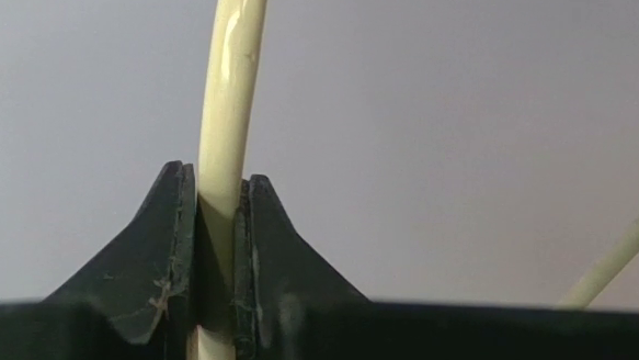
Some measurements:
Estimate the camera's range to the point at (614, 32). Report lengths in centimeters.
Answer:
40.6
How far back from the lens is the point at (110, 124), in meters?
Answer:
0.390
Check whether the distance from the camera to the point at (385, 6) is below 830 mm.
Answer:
Yes
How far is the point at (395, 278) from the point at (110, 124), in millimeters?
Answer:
217
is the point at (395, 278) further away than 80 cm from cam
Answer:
No
